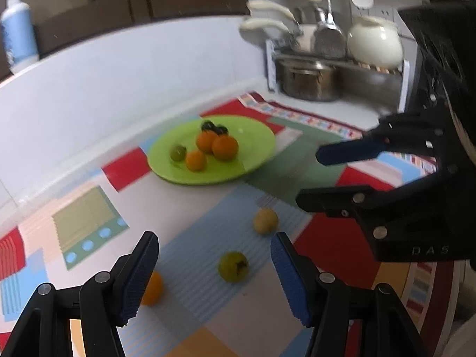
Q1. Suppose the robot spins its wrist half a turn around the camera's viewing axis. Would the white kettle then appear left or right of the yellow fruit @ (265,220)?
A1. Left.

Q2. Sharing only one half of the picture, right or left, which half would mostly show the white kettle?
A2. Right.

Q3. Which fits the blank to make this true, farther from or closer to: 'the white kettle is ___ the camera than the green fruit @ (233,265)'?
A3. Farther from.

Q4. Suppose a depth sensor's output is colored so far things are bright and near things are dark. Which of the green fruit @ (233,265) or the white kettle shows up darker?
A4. The green fruit.

